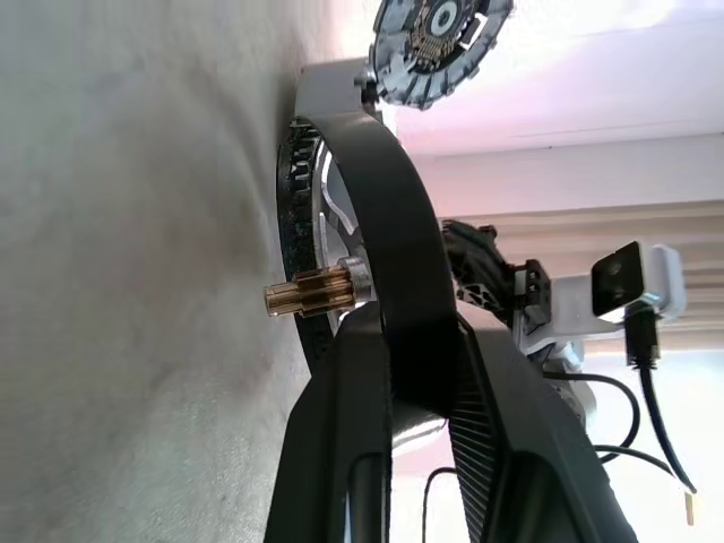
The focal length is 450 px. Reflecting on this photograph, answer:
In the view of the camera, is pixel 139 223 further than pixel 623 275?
No

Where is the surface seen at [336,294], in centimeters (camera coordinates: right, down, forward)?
(-0.7, 0.6, 10.9)

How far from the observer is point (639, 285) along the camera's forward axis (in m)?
0.245

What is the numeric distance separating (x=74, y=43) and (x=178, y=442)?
0.084 metres

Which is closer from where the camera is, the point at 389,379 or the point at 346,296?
the point at 389,379

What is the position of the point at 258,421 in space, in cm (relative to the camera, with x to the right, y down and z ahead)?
(-3.5, 5.0, 14.7)

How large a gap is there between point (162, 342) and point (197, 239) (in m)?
0.029

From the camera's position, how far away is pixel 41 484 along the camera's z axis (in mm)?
67

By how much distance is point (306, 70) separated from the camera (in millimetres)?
169

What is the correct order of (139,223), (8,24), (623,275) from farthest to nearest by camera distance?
(623,275) > (139,223) > (8,24)

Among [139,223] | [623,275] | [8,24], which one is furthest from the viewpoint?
[623,275]

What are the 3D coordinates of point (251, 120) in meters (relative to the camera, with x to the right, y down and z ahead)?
(-0.038, -0.051, 0.150)

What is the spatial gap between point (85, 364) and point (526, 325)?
0.880 feet

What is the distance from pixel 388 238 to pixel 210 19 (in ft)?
0.297

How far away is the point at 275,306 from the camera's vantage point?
116 mm

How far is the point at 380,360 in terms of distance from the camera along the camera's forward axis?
0.227 feet

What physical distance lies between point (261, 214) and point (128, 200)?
68 millimetres

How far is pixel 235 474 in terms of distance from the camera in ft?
0.428

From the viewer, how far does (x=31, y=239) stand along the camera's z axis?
67 millimetres

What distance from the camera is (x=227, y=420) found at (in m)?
0.126

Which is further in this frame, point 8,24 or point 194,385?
point 194,385

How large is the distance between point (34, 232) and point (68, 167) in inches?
0.52

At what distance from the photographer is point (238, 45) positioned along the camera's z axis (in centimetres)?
14.2
